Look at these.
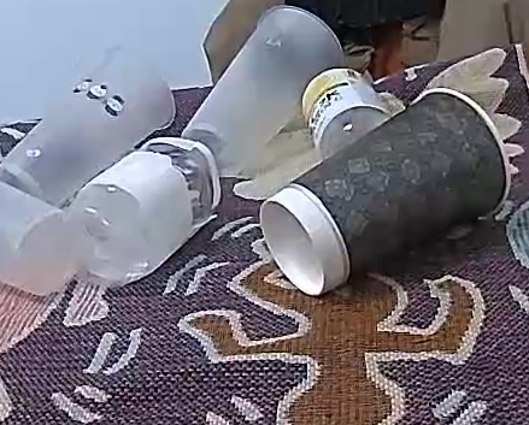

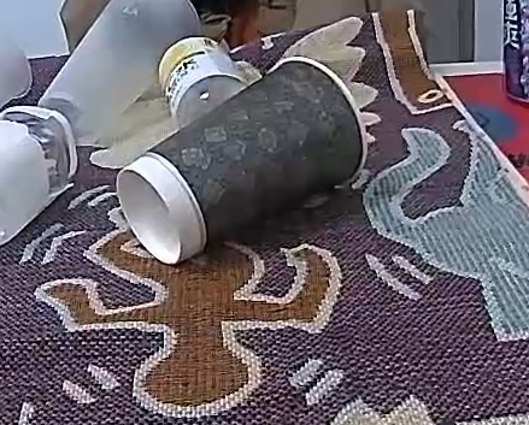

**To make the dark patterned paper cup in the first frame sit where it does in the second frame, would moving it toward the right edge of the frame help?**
No

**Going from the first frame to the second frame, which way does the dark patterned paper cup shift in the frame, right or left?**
Left

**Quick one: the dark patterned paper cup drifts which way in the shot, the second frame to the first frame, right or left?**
Right

